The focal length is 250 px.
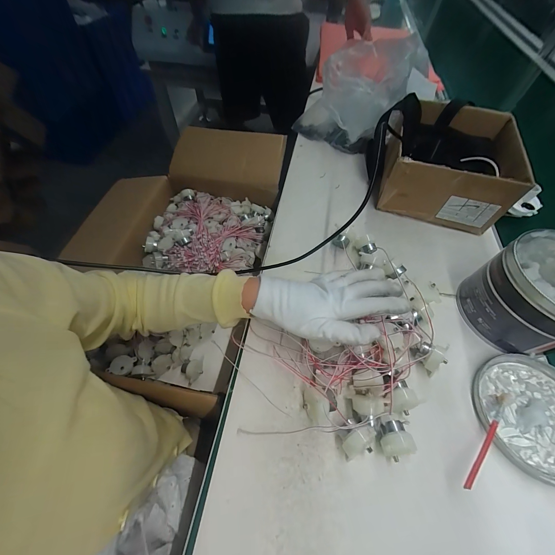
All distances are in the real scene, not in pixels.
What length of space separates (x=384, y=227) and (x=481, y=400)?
28.2 cm

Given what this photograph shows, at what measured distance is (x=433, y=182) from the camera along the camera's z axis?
386mm

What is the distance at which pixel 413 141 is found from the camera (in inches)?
16.46

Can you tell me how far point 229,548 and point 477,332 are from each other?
14.66 inches

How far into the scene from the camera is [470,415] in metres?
0.283

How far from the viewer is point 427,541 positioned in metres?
0.228

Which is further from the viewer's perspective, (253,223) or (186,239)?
(253,223)

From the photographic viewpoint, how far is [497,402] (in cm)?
29.1

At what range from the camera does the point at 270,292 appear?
28.9 cm

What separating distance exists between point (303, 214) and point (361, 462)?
1.180 ft

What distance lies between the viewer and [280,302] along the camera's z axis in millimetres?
282

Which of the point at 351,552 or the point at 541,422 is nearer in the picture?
the point at 351,552

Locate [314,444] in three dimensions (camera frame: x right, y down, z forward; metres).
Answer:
(0.039, 0.177, 0.266)

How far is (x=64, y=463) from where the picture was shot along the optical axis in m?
0.171

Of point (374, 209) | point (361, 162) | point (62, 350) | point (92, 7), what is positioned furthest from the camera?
point (92, 7)

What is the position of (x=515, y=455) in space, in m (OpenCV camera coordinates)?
(0.252, 0.188, 0.266)

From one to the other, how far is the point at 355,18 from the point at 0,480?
1264 millimetres

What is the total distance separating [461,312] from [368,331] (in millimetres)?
192

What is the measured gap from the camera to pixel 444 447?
0.880ft

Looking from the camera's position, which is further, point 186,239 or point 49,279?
point 186,239

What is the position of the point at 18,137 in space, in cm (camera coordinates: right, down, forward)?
(-104.6, -56.5, 101.3)

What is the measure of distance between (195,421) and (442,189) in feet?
1.871

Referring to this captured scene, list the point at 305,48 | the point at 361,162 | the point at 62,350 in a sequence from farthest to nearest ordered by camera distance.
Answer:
the point at 305,48, the point at 361,162, the point at 62,350
